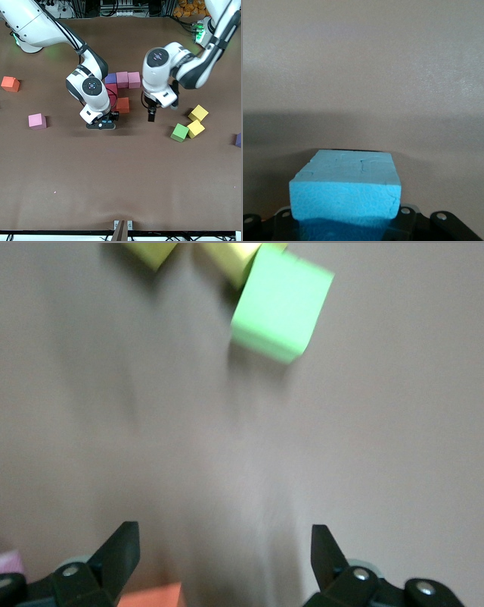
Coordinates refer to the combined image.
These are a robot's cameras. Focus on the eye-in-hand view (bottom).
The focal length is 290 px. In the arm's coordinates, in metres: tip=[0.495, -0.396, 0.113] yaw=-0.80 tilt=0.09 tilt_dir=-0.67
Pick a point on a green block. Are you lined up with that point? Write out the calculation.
Green block: pixel (282, 303)
Going straight down, the gripper lands at: (222, 483)
Offset right in the image ≈ 0.047 m
Offset up in the image ≈ 0.149 m
Image right, in the arm's axes = (cos(yaw), sin(yaw)) = (cos(-0.80), sin(-0.80)) = (0.697, -0.717)
Image up, in the arm's axes = (-sin(yaw), cos(yaw)) = (0.717, 0.697)
Move = offset right × image right + offset up × image up = 0.047 × (0.697, -0.717) + 0.149 × (0.717, 0.697) = (0.140, 0.070) m
Target = tip + move = (0.495, -0.396) + (0.140, 0.070) = (0.635, -0.326) m
Distance to move = √(0.140² + 0.070²) = 0.157 m
Lined up (within 0.02 m)? 0.157 ≥ 0.02, so no
